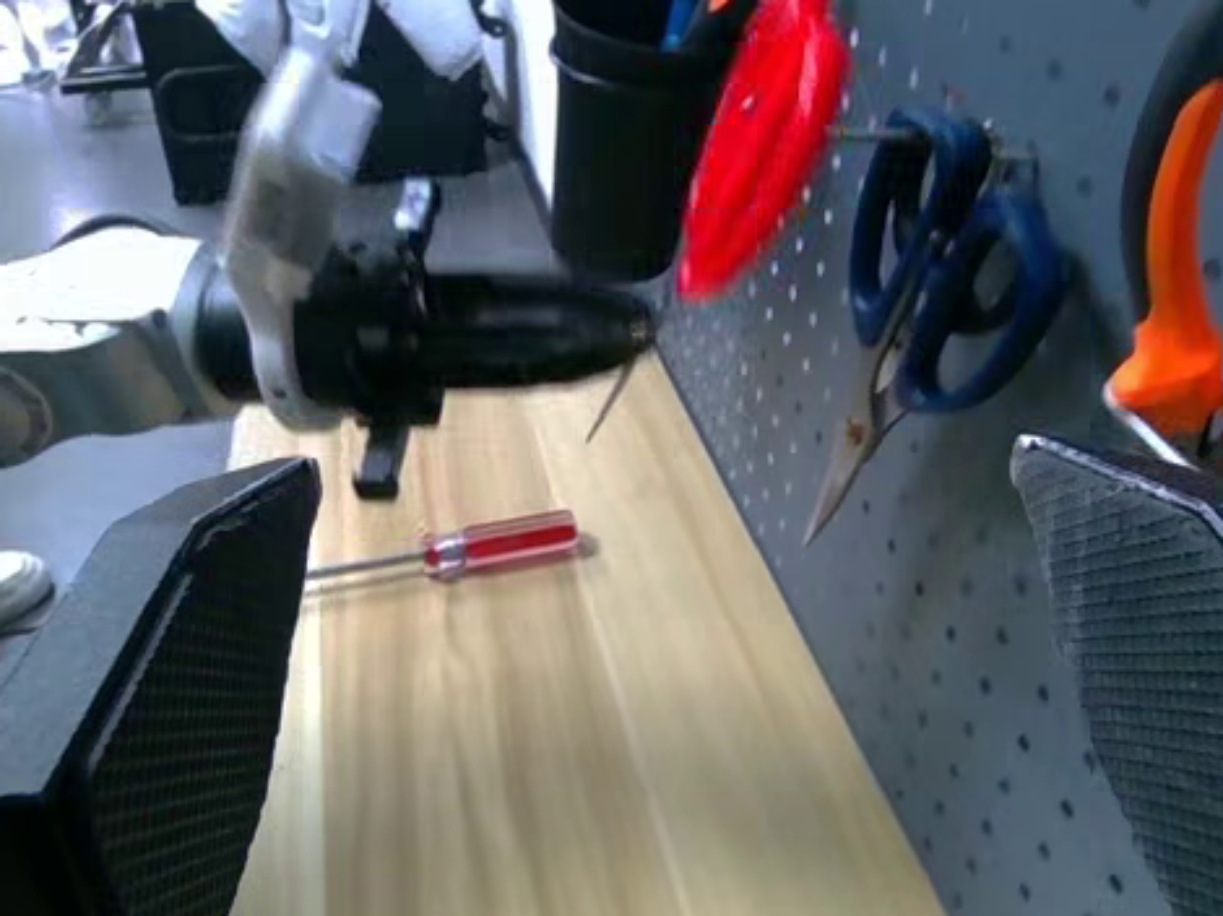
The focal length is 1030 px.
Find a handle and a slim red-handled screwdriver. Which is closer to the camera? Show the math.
Handle: at (1010, 219), depth ≈ 28.2 cm
Slim red-handled screwdriver: at (472, 547), depth ≈ 55.8 cm
Compare the depths: 28.2 < 55.8
Closer to the camera: handle
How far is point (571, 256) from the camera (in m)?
0.495
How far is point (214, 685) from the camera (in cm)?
7.6
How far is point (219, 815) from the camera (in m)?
0.076
